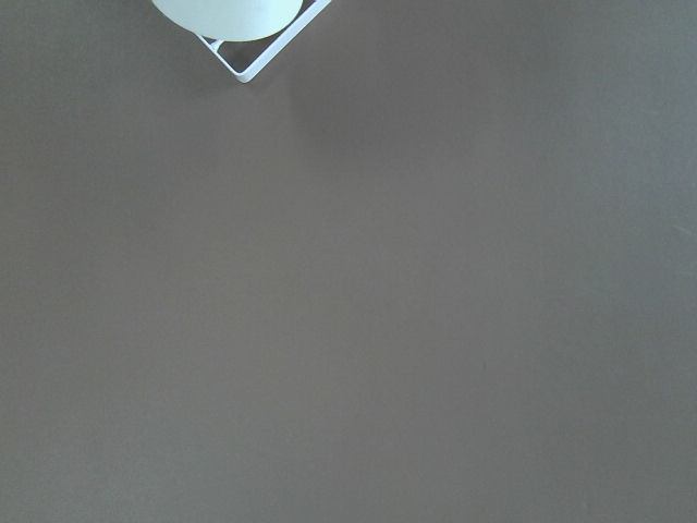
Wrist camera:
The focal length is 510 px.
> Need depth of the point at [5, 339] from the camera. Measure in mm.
Around 341 mm
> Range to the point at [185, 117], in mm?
Around 335 mm
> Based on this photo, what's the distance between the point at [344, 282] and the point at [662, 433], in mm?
Around 235 mm
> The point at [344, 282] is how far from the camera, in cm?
Around 33.7 cm
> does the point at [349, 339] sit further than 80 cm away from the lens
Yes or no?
No
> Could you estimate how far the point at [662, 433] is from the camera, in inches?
Around 13.3 in
